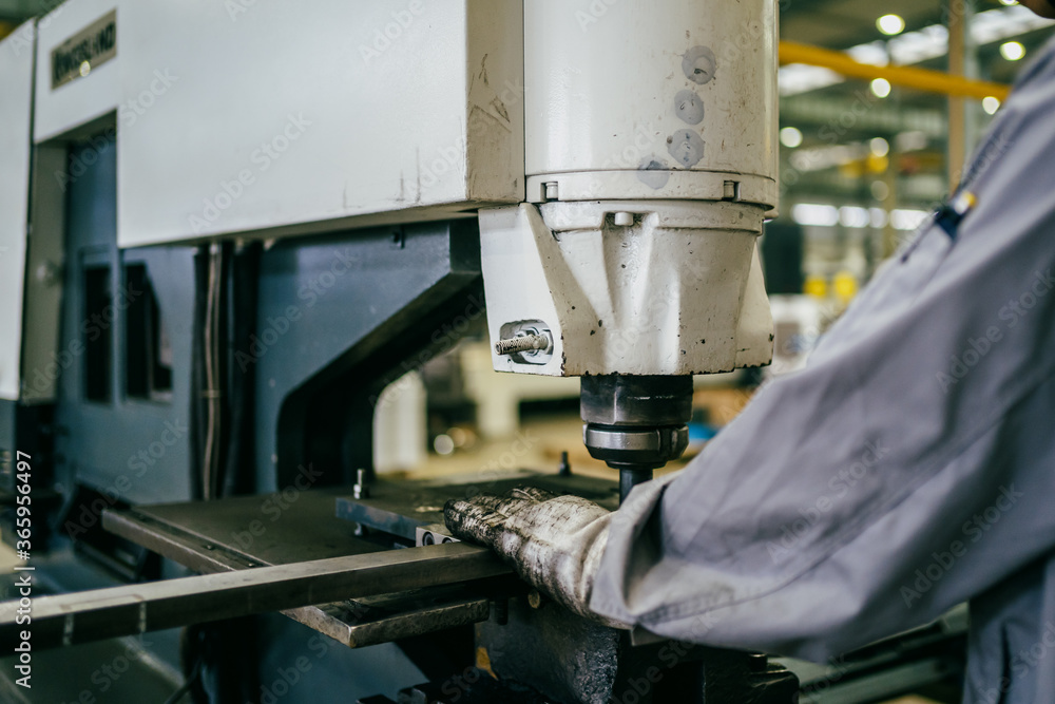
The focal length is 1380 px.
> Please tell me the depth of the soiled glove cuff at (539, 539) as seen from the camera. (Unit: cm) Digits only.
116.4
